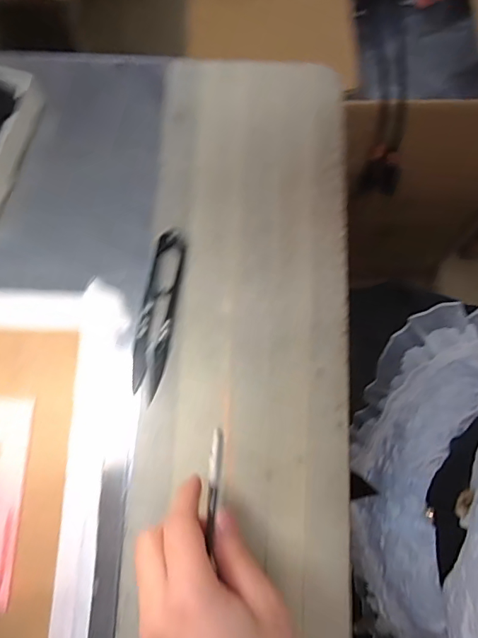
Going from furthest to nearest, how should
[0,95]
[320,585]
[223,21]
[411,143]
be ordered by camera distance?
[223,21], [411,143], [0,95], [320,585]

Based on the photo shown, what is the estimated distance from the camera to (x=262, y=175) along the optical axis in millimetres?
372

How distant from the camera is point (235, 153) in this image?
0.377 m

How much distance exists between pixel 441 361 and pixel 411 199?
297 millimetres

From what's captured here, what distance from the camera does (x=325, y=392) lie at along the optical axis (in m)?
0.333

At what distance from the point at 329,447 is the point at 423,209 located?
432 mm

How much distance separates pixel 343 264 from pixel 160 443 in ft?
0.599

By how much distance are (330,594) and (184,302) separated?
0.213 meters

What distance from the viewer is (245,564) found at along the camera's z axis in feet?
0.806

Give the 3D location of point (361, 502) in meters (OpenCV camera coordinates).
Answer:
(0.106, 0.158, 0.411)

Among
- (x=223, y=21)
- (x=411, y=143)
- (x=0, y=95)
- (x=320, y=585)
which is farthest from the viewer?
(x=223, y=21)

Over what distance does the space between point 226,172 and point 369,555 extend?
0.332 metres

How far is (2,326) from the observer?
0.340 meters

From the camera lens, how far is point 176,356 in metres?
0.337

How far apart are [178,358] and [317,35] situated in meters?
0.572

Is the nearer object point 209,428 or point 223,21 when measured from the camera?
point 209,428

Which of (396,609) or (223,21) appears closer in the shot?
(396,609)

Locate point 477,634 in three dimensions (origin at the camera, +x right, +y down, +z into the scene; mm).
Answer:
(122, 162, 244)

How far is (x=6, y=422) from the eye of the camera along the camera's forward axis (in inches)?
12.80

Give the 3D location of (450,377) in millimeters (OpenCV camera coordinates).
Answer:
(179, 50, 405)

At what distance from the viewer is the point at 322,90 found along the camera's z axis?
383mm

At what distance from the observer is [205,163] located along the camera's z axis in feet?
1.233

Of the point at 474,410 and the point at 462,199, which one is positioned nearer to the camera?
the point at 474,410
